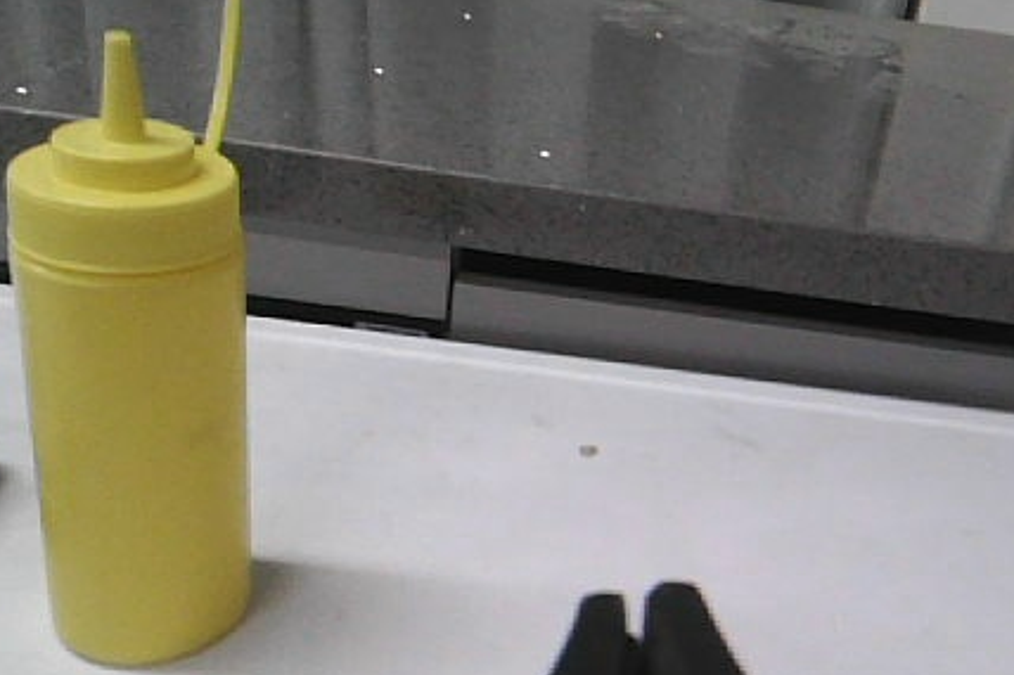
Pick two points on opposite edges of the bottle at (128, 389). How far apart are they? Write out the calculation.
Physical span ≈ 19.1 cm
Edges: (125, 664), (132, 44)
Apparent span = √((132 − 125)² + (664 − 44)²) = 620 px
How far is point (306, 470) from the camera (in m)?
0.49
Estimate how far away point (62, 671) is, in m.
0.37
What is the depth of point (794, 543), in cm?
49.4
